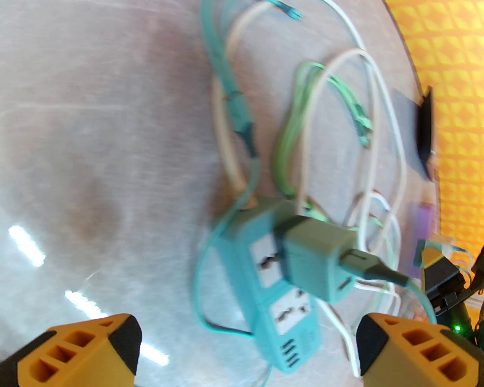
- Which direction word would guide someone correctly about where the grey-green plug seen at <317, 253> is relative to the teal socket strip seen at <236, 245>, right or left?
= right
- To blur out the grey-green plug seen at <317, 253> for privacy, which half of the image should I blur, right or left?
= right
